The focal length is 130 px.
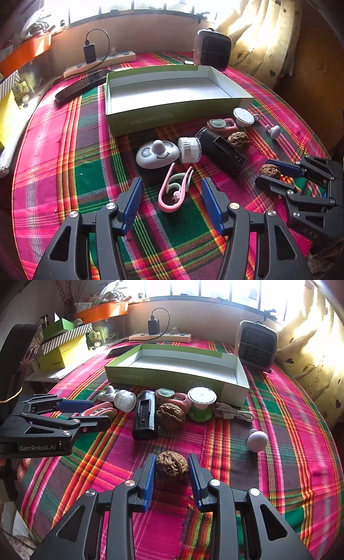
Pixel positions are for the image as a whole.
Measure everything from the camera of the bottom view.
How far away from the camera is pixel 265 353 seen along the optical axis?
0.252 meters

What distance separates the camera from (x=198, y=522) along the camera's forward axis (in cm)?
8.6

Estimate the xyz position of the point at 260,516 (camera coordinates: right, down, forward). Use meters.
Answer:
(0.044, 0.047, 0.041)

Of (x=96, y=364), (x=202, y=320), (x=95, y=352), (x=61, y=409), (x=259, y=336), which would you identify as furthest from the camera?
(x=202, y=320)

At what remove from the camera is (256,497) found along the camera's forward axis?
0.180ft

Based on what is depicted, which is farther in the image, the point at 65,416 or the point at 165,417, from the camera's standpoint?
the point at 65,416

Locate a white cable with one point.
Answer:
(234, 413)

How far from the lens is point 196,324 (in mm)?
499

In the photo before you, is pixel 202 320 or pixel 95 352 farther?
pixel 202 320

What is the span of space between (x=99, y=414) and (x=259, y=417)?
22.9 cm

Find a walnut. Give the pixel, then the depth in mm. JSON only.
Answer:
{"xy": [172, 468], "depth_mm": 96}

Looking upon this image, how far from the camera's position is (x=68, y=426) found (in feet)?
0.303

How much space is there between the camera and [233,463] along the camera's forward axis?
0.405 ft

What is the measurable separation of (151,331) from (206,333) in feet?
0.834

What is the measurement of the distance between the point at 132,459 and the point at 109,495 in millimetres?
63

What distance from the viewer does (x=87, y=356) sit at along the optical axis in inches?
16.28

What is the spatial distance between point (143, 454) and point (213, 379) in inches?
5.02

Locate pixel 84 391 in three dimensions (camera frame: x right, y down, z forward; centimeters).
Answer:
(-17.2, -5.6, 21.9)

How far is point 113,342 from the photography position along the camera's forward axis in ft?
1.709
